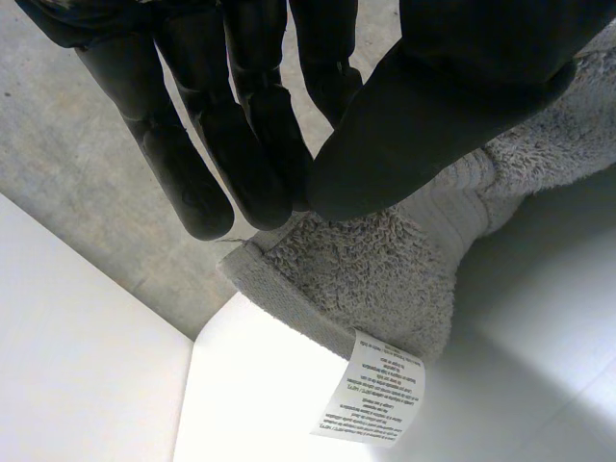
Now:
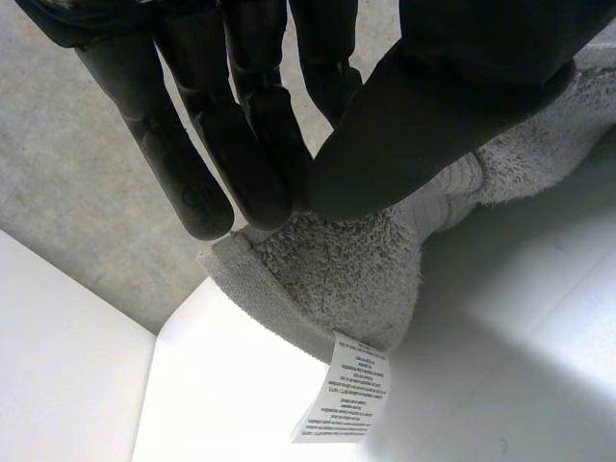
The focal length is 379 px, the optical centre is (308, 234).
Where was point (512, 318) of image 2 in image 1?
[593, 336]
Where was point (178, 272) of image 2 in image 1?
[216, 279]
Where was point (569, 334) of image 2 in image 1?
out of view
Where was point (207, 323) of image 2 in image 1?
[246, 331]
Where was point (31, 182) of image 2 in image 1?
[81, 188]
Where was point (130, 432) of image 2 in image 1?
[169, 436]
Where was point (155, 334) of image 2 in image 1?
[192, 340]
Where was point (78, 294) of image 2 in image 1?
[121, 297]
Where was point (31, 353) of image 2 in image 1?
[79, 353]
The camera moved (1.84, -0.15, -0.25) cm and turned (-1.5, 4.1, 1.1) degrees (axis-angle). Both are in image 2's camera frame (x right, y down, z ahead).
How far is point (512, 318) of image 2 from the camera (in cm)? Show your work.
Same point in image 1: (593, 336)
Lens distortion: small
Corrected for the turn = (593, 336) rotated by (1.5, -4.1, -1.1) degrees = (553, 316)
Shift in x = 553 − 512 = 41 px
Pixels from centre = 553 − 308 = 245 px
Depth = (focal length × move right − pixels from centre × move ahead) / shift = (379 × 1.84 − 245 × (-0.25)) / 41 = (697.36 − (-61.25)) / 41 = 758.61 / 41 = 18.5 cm
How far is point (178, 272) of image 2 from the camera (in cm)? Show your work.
Same point in image 1: (216, 279)
Lens distortion: small
Corrected for the turn = (216, 279) rotated by (1.5, -4.1, -1.1) degrees = (188, 272)
Shift in x = 188 − 178 = 10 px
Pixels from centre = 188 − 308 = -120 px
Depth = (focal length × move right − pixels from centre × move ahead) / shift = (379 × 1.84 − (-120) × (-0.25)) / 10 = (697.36 − 30) / 10 = 667.36 / 10 = 66.7 cm
